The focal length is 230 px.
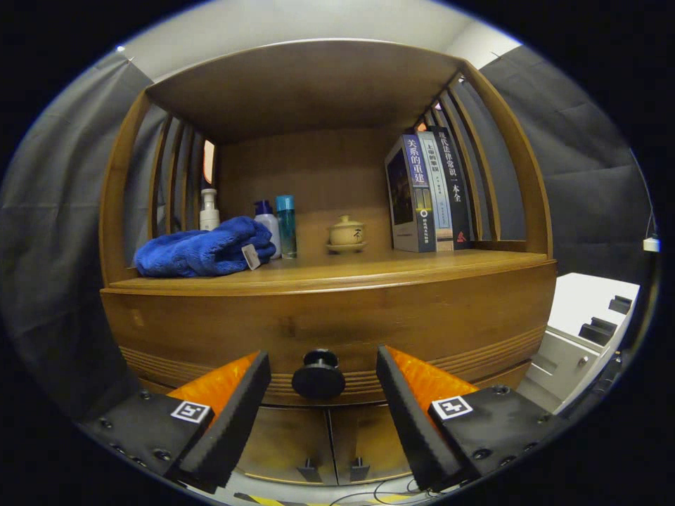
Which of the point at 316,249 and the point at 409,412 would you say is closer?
the point at 409,412

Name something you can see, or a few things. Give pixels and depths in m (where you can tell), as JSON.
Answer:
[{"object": "closed wooden drawer", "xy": [332, 322], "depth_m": 0.196}, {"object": "white cabinet", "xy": [578, 330]}]

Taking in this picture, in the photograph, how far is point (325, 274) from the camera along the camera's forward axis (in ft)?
0.741

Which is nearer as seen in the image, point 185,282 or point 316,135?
point 185,282

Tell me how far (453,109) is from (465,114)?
44 millimetres

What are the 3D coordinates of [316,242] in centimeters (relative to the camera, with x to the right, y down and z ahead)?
(-5.3, -2.9, 56.8)

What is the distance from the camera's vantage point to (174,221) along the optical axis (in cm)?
35.7

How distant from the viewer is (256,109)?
398mm

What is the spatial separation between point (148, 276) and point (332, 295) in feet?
0.884

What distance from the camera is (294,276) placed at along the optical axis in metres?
0.224

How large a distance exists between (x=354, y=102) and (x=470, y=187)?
32.9 centimetres

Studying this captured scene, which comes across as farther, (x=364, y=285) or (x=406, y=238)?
(x=406, y=238)

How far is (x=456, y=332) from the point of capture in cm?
19.3

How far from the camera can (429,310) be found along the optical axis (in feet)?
0.631

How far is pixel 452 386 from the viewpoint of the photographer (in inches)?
3.42

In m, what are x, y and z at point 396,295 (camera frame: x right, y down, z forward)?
(0.052, 0.042, 0.192)

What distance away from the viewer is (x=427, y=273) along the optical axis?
19.8 cm

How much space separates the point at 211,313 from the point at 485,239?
420 millimetres
